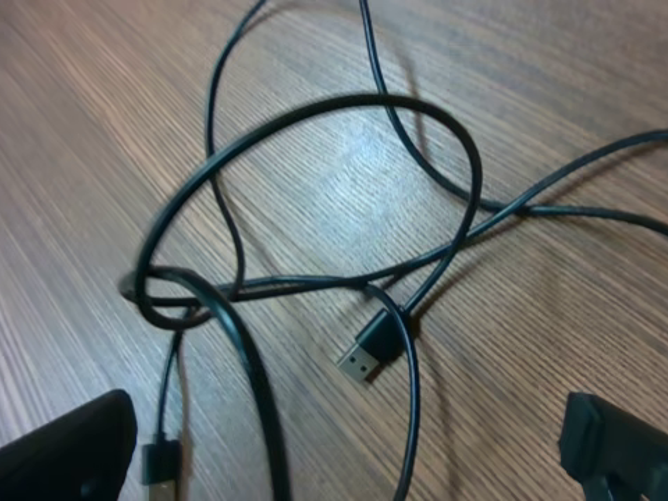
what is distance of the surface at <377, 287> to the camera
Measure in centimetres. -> 18.3 centimetres
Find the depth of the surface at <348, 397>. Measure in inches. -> 7.2 inches
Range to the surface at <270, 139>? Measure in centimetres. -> 23.4 centimetres
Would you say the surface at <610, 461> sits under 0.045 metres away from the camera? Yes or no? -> no
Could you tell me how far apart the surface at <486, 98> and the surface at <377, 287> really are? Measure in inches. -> 3.7 inches
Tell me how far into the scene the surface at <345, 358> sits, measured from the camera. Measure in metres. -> 0.177 metres
